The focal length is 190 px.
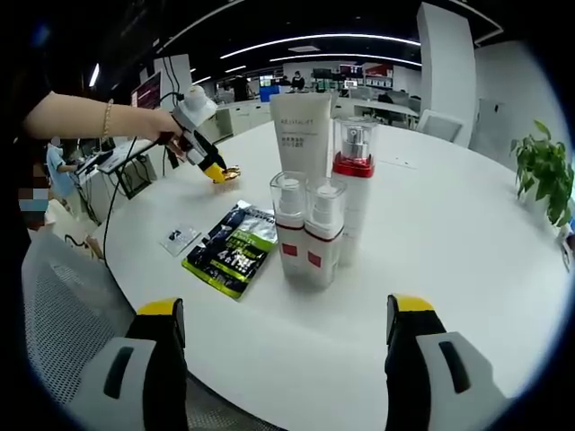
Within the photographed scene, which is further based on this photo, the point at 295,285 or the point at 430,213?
the point at 430,213

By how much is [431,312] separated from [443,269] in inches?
7.36

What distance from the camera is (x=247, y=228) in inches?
11.46

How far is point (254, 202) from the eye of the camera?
14.08 inches

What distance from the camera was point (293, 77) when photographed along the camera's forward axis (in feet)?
15.357

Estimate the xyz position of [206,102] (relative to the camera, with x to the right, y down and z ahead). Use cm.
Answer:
(-14.7, -21.4, 28.9)

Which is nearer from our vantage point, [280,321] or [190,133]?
[280,321]

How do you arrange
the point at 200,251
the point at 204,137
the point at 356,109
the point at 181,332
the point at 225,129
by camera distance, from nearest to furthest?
the point at 181,332
the point at 200,251
the point at 204,137
the point at 356,109
the point at 225,129

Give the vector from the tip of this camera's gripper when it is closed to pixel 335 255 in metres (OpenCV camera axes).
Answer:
(0.037, -0.019, 0.045)

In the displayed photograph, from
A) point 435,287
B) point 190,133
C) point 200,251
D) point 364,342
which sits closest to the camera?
point 364,342

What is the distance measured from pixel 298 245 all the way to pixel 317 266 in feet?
0.091

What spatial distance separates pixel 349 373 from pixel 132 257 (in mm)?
377

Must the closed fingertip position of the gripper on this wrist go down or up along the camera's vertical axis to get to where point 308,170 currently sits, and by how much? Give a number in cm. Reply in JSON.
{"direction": "up", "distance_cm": 10.1}

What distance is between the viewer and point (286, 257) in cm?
19.6

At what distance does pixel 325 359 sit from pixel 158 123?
1.447ft

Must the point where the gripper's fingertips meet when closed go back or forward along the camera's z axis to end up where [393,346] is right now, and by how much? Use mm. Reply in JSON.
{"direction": "back", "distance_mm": 65}

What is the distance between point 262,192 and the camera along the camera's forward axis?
1.255 ft

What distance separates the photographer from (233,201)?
0.368 m

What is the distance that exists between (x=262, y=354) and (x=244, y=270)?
0.108m

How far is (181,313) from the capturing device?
8.8 centimetres

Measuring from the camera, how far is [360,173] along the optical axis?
151mm

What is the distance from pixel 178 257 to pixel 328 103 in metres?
0.288

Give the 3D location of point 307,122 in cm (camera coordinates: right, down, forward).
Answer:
(2.1, -8.5, 15.6)

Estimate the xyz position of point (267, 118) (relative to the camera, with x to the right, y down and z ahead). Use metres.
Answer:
(-0.249, -1.414, 2.467)

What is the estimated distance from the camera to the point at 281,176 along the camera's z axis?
0.161 meters

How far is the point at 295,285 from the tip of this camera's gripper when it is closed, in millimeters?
88

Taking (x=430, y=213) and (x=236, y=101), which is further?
(x=236, y=101)
